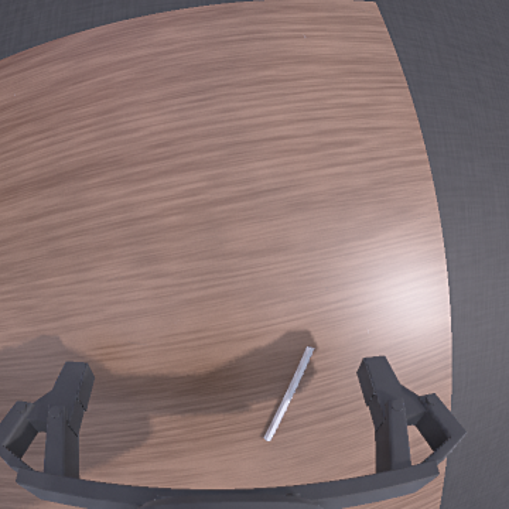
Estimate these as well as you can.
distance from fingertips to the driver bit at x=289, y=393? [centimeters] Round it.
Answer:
Around 4 centimeters.
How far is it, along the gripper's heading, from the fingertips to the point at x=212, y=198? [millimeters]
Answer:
Around 59 millimeters.
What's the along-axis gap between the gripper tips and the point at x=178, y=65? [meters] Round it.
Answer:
Around 0.09 meters.
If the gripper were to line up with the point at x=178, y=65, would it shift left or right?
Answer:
Left.
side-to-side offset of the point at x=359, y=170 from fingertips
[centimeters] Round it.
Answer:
Right by 6 centimeters.
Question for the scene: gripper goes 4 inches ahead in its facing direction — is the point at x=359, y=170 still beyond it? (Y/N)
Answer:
N.
